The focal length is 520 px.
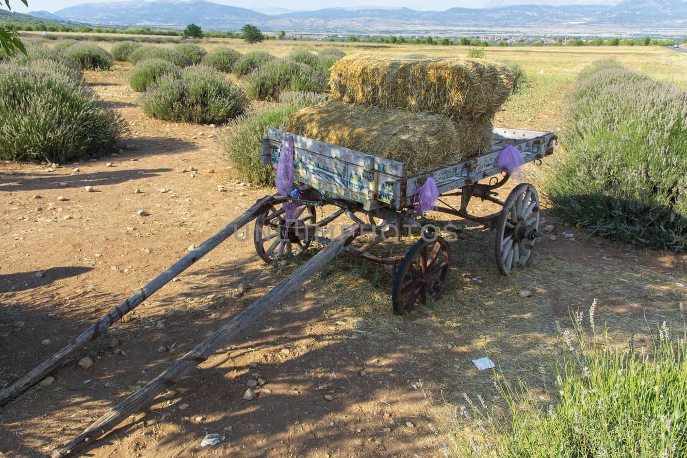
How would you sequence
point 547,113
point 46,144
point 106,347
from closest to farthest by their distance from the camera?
point 106,347
point 46,144
point 547,113

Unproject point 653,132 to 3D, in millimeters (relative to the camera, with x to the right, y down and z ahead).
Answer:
(3498, -1093, 5840)

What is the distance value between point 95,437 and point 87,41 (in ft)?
116

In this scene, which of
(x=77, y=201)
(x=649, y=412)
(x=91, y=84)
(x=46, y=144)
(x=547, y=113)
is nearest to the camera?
(x=649, y=412)

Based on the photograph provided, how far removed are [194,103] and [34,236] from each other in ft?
21.5

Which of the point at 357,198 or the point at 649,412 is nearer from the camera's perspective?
the point at 649,412

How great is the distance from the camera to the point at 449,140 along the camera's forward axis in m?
4.34

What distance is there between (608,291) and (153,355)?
13.0ft

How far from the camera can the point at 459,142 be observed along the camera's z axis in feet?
14.9

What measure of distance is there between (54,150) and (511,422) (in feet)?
26.4

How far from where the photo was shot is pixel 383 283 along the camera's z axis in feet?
15.6

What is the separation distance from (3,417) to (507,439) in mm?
2864

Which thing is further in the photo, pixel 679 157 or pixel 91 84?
pixel 91 84

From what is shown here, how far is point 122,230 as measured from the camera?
588 cm

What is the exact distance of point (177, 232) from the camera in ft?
19.4

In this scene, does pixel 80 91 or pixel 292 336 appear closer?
pixel 292 336

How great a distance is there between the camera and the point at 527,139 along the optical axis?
17.3 ft

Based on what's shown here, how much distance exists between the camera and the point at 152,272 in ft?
16.3

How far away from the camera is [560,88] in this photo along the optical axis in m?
20.0

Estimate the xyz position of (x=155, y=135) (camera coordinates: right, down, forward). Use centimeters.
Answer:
(-385, -193, 1062)

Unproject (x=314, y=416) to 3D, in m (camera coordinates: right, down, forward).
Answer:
(-0.18, 1.15, 3.18)

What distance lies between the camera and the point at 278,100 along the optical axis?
14.1 meters

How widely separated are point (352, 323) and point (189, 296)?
4.94 feet
